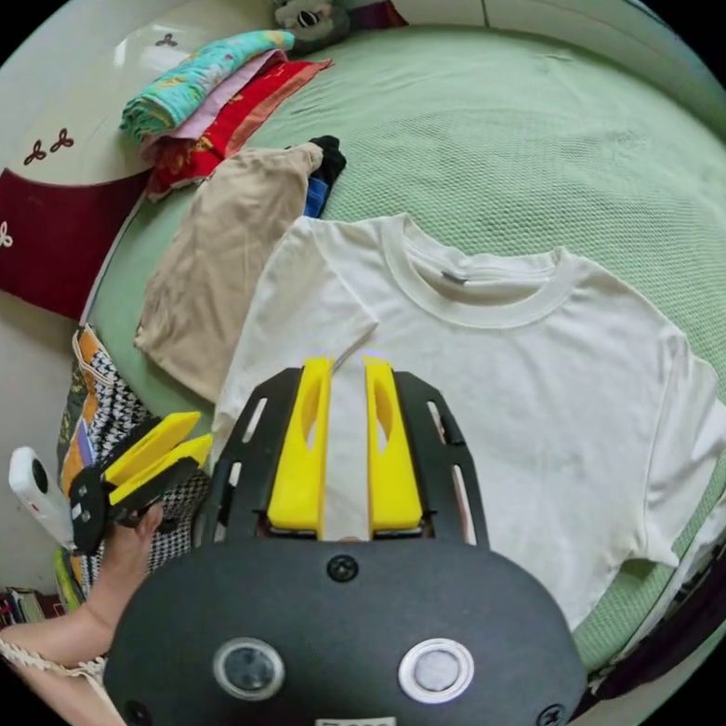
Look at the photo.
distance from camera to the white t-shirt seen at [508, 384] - 19 centimetres
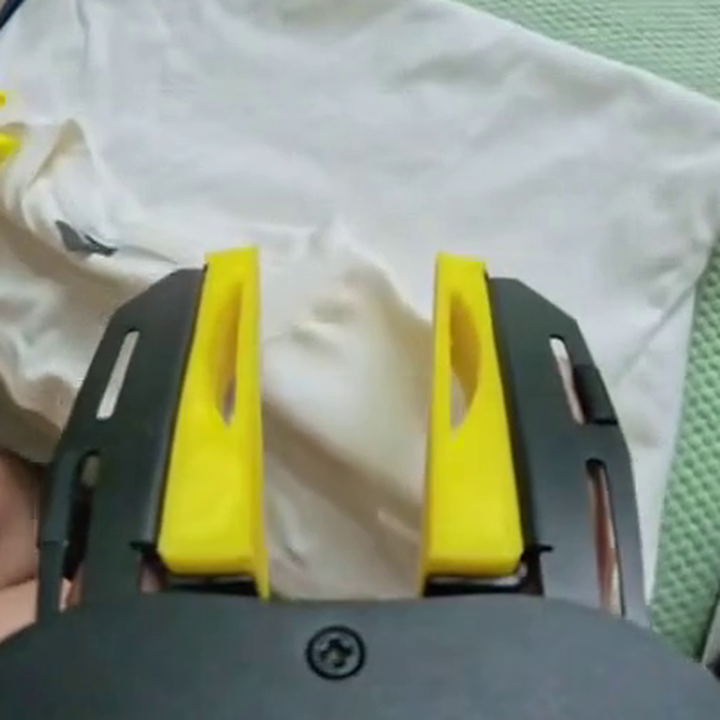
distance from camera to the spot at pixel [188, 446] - 8 centimetres
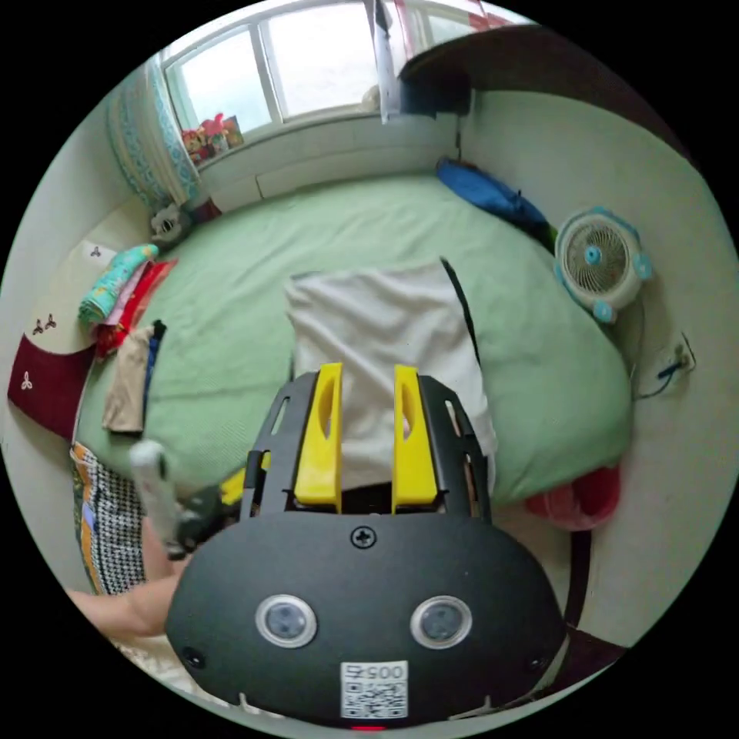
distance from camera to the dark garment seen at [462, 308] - 27 centimetres
